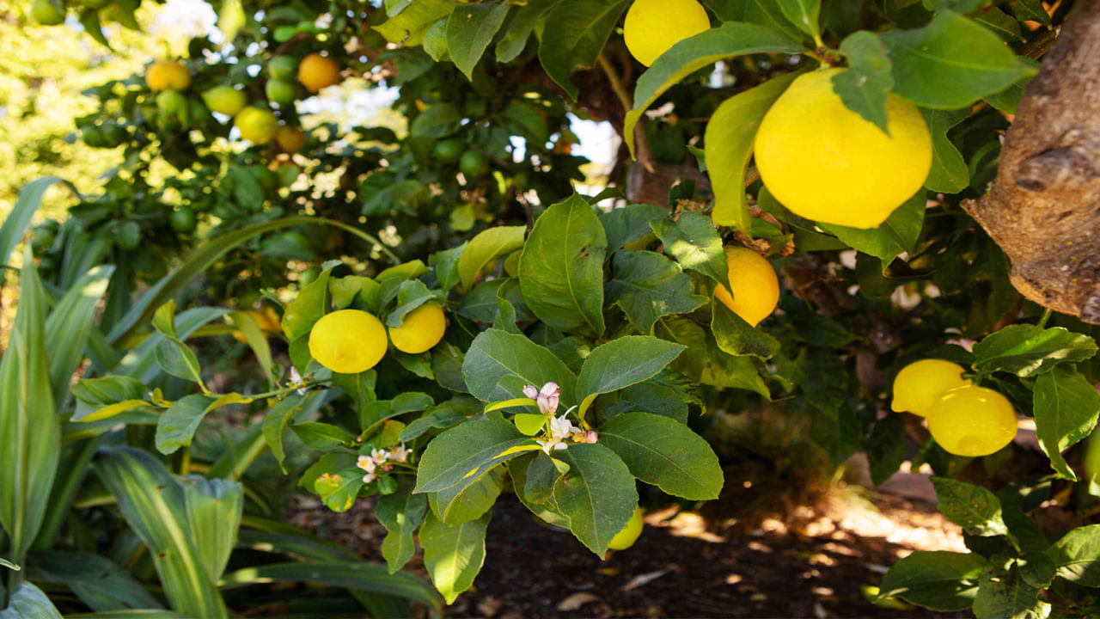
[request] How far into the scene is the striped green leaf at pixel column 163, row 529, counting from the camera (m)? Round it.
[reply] 0.84 metres
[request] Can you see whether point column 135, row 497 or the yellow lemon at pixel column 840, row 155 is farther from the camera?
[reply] point column 135, row 497
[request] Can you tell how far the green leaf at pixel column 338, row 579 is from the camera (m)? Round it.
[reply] 0.93 metres
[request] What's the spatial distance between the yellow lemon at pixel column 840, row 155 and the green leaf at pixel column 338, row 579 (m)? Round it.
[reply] 0.72 metres
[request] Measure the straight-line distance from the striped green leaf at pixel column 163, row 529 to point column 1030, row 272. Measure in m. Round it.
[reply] 0.73 metres
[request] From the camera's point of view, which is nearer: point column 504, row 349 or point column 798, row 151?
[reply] point column 798, row 151
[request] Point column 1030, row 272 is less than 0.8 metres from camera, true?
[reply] yes
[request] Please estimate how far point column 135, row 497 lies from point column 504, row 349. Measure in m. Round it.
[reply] 0.55 metres
